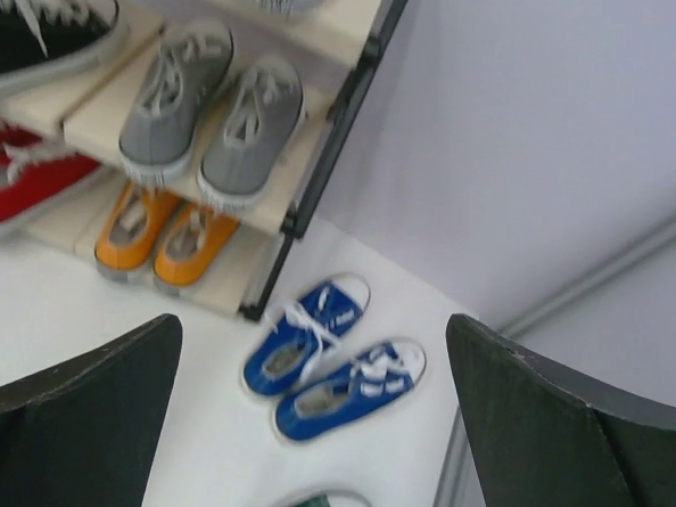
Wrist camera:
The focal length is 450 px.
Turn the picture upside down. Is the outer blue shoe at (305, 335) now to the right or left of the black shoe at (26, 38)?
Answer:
left
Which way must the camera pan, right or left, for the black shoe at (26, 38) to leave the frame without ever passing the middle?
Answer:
right
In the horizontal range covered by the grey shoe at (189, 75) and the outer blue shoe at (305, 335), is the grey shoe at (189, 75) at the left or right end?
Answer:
left
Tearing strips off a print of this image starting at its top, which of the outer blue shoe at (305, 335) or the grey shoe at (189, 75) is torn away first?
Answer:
the grey shoe
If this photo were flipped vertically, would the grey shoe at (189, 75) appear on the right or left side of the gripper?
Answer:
left
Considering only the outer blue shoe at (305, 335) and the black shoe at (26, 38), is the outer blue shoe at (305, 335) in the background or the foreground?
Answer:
the background
